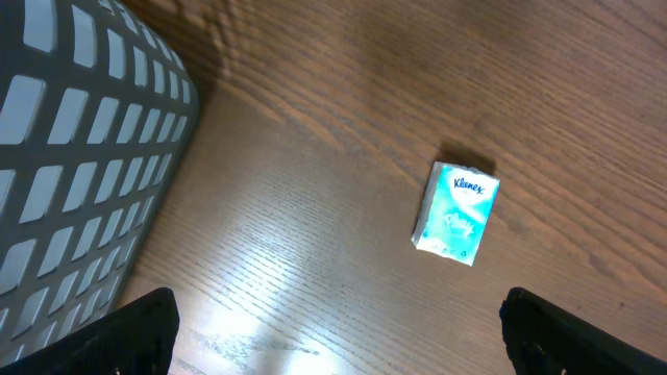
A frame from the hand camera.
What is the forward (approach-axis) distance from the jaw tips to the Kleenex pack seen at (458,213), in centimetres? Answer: 16.7 centimetres
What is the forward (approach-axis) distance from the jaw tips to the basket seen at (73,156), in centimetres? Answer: 7.2 centimetres
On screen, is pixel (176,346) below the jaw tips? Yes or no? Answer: Yes
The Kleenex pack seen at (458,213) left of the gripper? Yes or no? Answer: No
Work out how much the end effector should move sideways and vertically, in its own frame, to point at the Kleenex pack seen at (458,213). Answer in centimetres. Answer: 9.9 centimetres to the right; 6.7 centimetres down
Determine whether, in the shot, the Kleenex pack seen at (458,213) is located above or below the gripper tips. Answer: Above
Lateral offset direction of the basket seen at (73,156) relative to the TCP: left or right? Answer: Left
